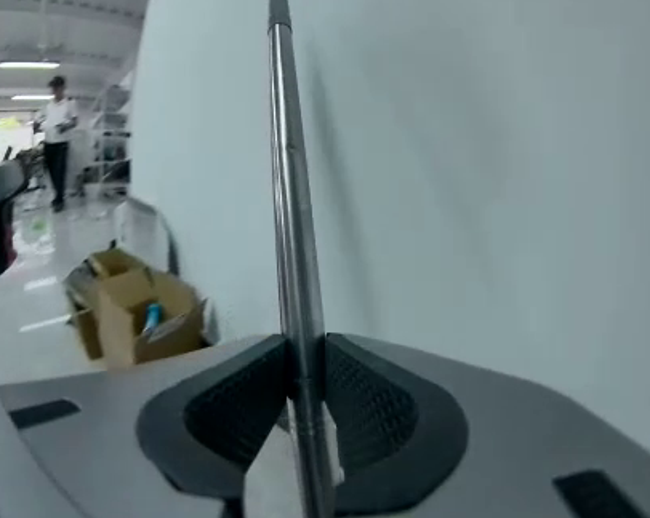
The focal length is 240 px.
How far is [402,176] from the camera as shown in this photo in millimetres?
217

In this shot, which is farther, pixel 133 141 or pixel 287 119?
pixel 133 141

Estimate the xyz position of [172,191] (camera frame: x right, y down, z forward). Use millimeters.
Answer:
(-353, -146, 478)

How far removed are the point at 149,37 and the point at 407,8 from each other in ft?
2.683

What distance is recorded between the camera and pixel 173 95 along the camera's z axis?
0.409 m

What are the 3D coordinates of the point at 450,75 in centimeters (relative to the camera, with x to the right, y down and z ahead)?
(11.7, -15.8, 16.5)

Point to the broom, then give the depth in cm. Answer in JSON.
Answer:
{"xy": [293, 227], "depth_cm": 13.0}

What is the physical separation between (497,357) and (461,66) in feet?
0.913

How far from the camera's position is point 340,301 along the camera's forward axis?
0.946ft

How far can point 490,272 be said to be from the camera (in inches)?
7.93

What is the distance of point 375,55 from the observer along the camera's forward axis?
19.0cm

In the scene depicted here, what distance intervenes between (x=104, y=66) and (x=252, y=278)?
229.51 inches

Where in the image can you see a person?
(58, 141)

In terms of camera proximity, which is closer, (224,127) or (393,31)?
(393,31)

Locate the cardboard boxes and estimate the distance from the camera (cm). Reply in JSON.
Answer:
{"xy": [135, 309], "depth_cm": 45.5}

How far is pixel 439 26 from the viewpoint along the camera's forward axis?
0.493ft

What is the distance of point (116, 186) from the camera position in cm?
268.9

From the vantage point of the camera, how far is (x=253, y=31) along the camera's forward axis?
0.261 meters

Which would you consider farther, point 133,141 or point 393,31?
point 133,141

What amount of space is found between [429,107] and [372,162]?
3.02 inches
